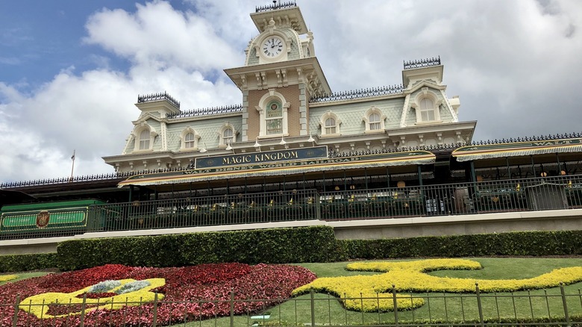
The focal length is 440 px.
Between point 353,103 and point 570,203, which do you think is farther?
point 353,103

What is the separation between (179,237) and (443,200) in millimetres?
10506

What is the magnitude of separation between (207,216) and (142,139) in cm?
1794

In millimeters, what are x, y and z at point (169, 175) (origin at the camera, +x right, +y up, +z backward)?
(-5927, -602, -21406)

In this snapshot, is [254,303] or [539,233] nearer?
[254,303]

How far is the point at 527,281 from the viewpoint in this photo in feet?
34.9

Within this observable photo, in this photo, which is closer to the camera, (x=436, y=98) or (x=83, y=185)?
(x=83, y=185)

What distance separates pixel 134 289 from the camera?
1282cm

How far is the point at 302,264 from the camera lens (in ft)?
49.7

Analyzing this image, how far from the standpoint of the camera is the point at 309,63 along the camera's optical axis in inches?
1199

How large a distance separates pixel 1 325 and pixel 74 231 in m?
11.5

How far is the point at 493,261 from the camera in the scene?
529 inches

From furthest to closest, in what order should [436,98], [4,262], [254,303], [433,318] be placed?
[436,98]
[4,262]
[254,303]
[433,318]

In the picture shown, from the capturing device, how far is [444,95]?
29500mm

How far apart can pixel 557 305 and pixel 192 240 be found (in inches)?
475

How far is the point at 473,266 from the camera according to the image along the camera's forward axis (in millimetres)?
12633

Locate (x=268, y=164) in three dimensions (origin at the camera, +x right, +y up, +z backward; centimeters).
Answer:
(-103, -5, -2055)

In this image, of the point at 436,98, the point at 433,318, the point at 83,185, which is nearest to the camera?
the point at 433,318

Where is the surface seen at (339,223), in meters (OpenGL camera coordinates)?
(1.89, -2.32, -16.89)

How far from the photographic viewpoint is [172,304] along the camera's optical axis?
1040 cm

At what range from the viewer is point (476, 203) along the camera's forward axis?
55.3ft

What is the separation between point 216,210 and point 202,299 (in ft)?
26.8

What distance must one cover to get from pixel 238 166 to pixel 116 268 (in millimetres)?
7274
